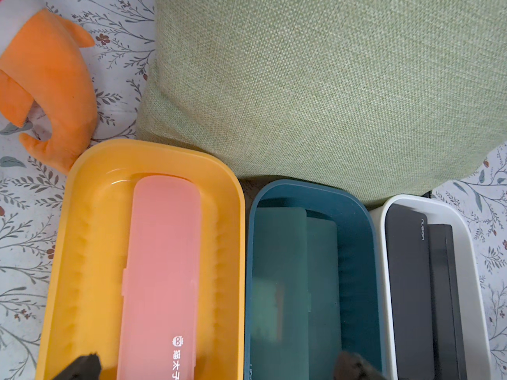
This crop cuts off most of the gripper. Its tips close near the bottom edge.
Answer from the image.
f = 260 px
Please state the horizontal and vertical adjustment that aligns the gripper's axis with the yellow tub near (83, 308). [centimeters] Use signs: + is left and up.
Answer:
[13.6, -9.6]
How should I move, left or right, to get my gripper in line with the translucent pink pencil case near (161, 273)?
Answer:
left
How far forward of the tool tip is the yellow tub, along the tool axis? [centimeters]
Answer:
12.8
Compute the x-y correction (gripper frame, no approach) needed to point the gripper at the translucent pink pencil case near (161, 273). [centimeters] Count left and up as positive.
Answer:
[6.5, -7.8]
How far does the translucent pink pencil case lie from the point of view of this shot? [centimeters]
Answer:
27.0
